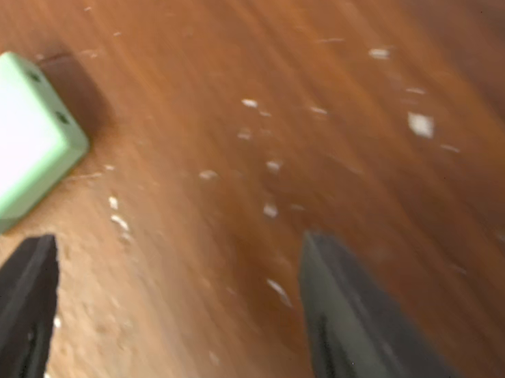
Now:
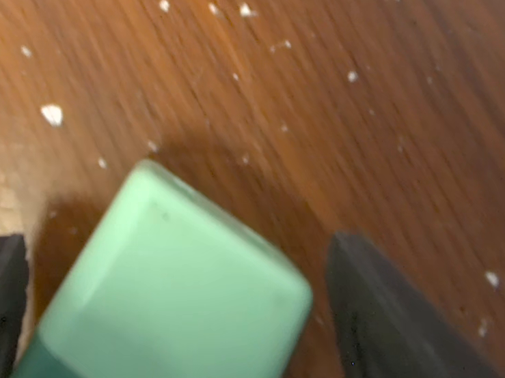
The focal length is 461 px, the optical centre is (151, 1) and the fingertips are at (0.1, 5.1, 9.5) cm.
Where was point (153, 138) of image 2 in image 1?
[40, 52]
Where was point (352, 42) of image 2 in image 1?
out of view
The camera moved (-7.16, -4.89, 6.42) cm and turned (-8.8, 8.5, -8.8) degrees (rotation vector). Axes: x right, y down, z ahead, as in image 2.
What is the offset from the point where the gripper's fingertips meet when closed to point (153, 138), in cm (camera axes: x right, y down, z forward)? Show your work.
Same point in image 1: (40, 52)
Lens distortion: small
Without the rotation = (40, 52) rotated by (8.8, -8.5, 8.8) degrees = (-36, -42)
Disparity in x = -36 − 153 = -189 px
Pixels from centre = -36 − 151 = -187 px
Depth = (focal length × move right − pixels from centre × move ahead) ÷ disparity = (461 × (-7.16) − (-187) × 6.42) ÷ (-189) = (-3300.76 − (-1200.54)) ÷ (-189) = -2100.22 ÷ (-189) = 11.1 cm
Right of the camera ≈ 0.0 cm
Down from the camera ≈ 3.1 cm
Offset = (right, down, depth) − fingertips = (0.0, 3.1, 11.1) − (0.1, 5.1, 9.5) = (-0.1, -2.0, 1.6) cm
Is that point where the fingertips would close? no
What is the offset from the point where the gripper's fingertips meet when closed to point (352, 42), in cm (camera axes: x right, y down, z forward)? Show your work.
Same point in image 1: out of view, so can't triangulate
Depth ≈ 11.6 cm
Right of the camera = (x − centre x) × depth ÷ focal length = (352 − 151) × 11.6 ÷ 461 = 5.1 cm
Down from the camera = (y − centre y) × depth ÷ focal length = (42 − 1) × 11.6 ÷ 461 = 1.0 cm
Offset = (right, down, depth) − fingertips = (5.1, 1.0, 11.6) − (0.1, 5.1, 9.5) = (5.0, -4.1, 2.1) cm
Is that point where the fingertips would close? no
